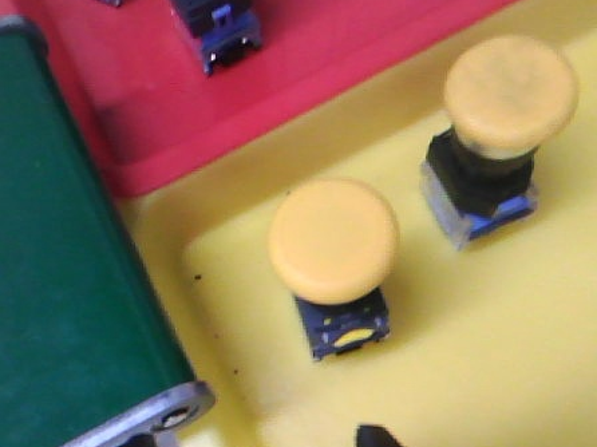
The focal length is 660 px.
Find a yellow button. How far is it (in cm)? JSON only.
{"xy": [333, 229], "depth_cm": 18.9}
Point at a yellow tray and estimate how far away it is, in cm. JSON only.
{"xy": [528, 374], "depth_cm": 24.3}
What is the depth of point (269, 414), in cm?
25.1
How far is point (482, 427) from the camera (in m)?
0.239
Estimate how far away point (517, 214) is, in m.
0.242
